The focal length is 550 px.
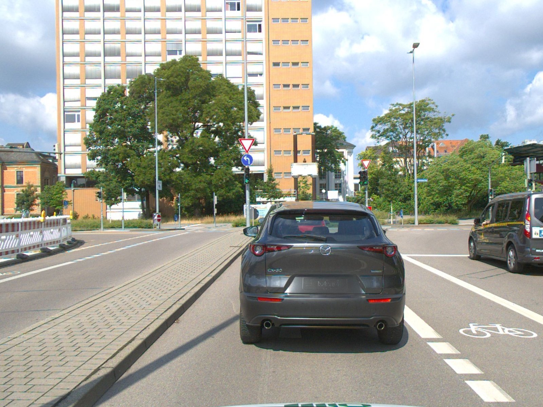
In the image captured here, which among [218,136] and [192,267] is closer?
[192,267]

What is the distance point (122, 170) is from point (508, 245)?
197 ft

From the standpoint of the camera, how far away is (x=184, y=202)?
66.3 m

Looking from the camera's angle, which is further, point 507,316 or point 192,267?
point 192,267

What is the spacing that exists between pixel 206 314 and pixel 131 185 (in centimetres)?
6437

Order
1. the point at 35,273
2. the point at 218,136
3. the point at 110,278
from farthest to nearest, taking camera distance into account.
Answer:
the point at 218,136
the point at 35,273
the point at 110,278

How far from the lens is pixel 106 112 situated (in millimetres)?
65651

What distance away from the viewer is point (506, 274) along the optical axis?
11.8m

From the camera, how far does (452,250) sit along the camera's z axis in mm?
18253

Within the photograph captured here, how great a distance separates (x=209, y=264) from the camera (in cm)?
1271

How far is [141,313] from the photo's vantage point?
7032mm

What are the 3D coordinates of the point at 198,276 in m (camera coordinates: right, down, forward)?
(-1.40, 1.35, 10.67)

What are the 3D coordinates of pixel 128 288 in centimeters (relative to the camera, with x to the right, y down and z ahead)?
(-237, 135, 924)

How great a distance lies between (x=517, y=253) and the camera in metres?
12.0

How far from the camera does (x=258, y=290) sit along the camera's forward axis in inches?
212

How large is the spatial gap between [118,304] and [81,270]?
6239 millimetres

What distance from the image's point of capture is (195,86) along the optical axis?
6597cm

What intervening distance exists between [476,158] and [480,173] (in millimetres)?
1984

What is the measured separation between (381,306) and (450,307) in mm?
3261

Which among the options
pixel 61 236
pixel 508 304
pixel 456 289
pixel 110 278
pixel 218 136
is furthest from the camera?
pixel 218 136

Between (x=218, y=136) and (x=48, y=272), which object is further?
(x=218, y=136)

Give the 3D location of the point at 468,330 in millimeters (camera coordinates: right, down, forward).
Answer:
(2413, 1483, 6628)

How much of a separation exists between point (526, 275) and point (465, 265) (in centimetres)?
212
